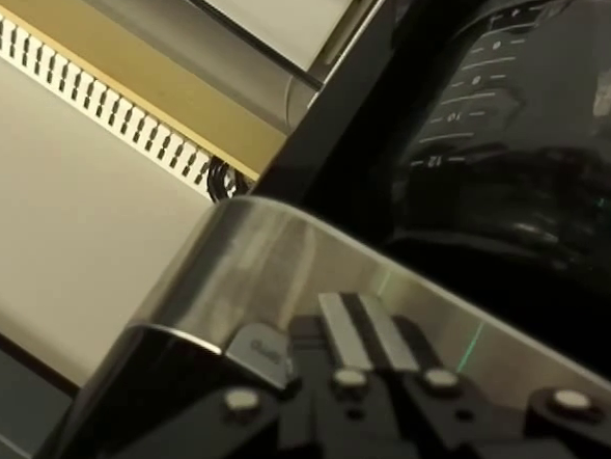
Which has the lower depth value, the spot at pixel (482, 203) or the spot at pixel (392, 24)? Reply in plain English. In the comparison between the spot at pixel (482, 203) and the spot at pixel (392, 24), the closer to the camera is the spot at pixel (482, 203).
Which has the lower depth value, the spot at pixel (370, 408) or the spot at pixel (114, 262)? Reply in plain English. In the comparison between the spot at pixel (370, 408) and the spot at pixel (114, 262), the closer to the camera is the spot at pixel (370, 408).
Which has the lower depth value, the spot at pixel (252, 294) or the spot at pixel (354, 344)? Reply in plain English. In the comparison between the spot at pixel (252, 294) and the spot at pixel (354, 344), the closer to the camera is the spot at pixel (354, 344).
